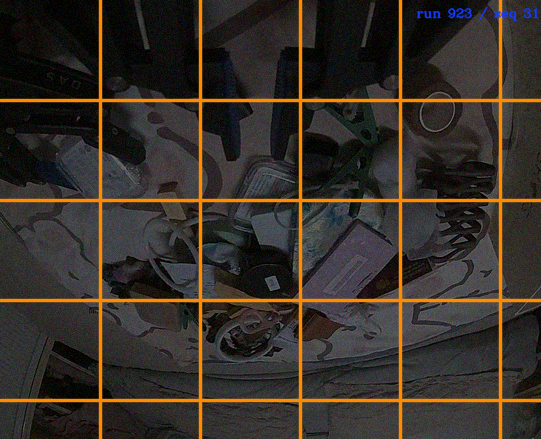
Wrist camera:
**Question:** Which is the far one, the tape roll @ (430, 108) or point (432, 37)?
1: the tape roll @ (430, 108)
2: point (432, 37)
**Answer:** 1

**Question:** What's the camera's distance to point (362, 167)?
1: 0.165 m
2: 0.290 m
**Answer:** 1

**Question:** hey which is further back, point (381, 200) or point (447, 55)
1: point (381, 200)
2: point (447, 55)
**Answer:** 1

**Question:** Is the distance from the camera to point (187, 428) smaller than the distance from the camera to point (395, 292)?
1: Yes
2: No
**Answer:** 2

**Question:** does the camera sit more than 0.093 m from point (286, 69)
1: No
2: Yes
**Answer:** 1

